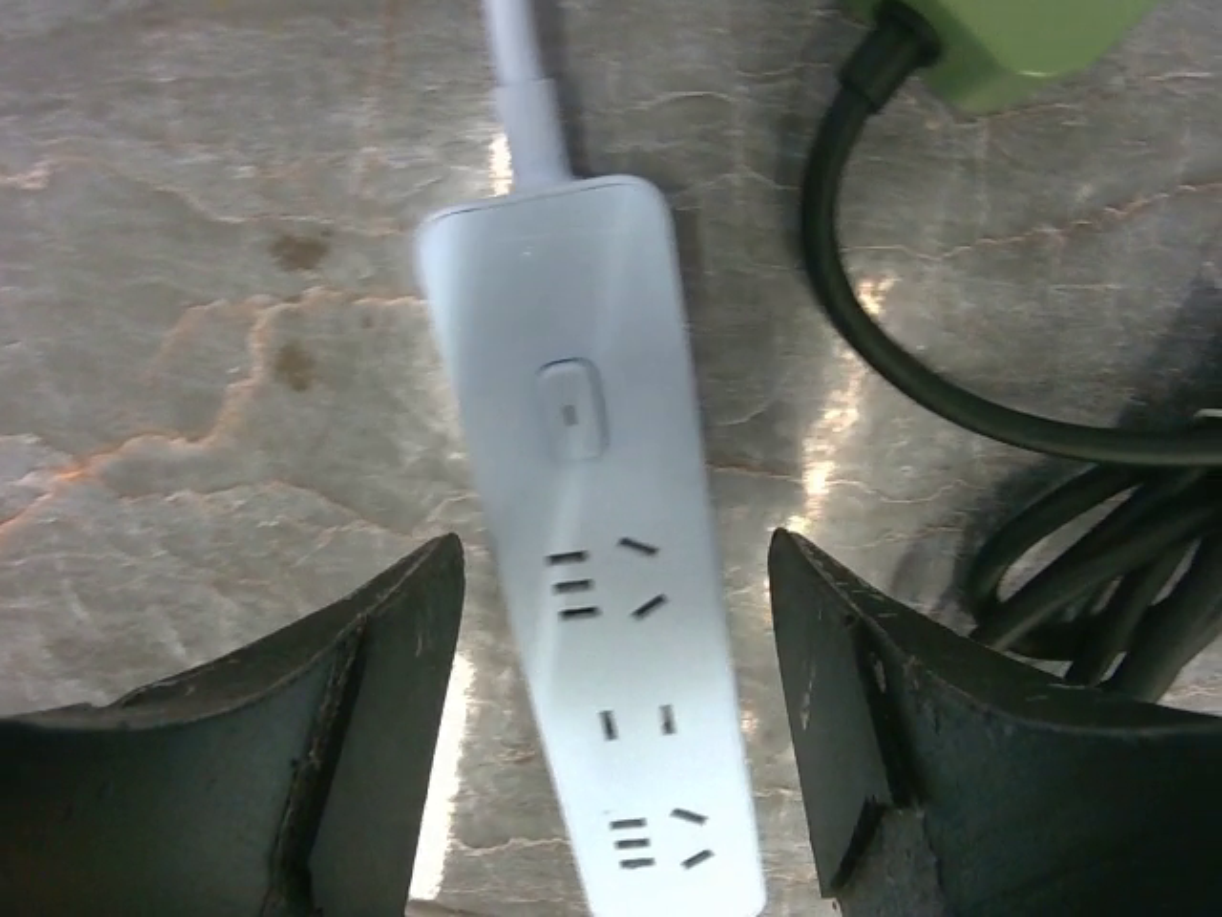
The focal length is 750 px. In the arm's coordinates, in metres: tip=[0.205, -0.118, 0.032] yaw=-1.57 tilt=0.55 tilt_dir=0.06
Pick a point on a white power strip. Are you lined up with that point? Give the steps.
White power strip: at (602, 650)
Where the gripper would land: (613, 554)
Offset right in the image ≈ -0.002 m
Offset up in the image ≈ -0.020 m
Image right, in the arm's axes = (cos(yaw), sin(yaw)) = (cos(-1.57), sin(-1.57)) = (0.001, -1.000)
Image up, in the arm's axes = (-sin(yaw), cos(yaw)) = (1.000, 0.001)
Move = offset right · image right + offset up · image up = -0.002 · (0.001, -1.000) + (-0.020) · (1.000, 0.001) = (-0.020, 0.002) m
Goal = tip + move = (0.205, -0.118) + (-0.020, 0.002) = (0.185, -0.116) m
Length of the move = √((-0.020)² + 0.002²) = 0.02010 m
Lined up (within 0.02 m)? 0.02010 ≥ 0.02, so no
